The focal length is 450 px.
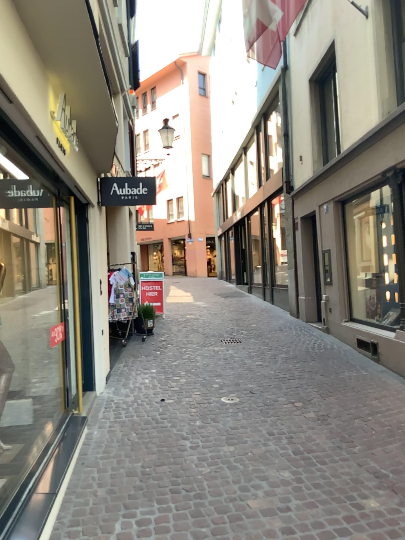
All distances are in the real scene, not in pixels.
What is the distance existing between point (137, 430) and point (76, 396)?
2.34 ft

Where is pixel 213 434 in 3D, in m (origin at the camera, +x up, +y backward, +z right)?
(-1.51, -4.09, 0.09)

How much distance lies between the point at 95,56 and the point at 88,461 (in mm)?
2988

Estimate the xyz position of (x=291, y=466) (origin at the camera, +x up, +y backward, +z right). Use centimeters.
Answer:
(-154, -350, 68)

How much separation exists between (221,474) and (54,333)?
176 cm

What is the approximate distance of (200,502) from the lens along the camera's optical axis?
2996 mm

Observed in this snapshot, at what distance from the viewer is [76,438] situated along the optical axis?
3.93 metres

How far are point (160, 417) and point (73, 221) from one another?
218 cm

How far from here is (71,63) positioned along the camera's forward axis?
9.43ft

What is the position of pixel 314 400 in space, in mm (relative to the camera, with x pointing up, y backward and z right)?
(-1465, -4969, 1228)

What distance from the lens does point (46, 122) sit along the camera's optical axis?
2900 mm

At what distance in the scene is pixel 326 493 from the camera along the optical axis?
311 centimetres

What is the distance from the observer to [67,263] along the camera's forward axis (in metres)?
4.47

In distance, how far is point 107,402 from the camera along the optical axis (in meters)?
4.91

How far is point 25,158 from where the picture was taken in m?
3.29

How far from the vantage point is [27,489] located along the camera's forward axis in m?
2.74

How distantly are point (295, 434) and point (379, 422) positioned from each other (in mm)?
894
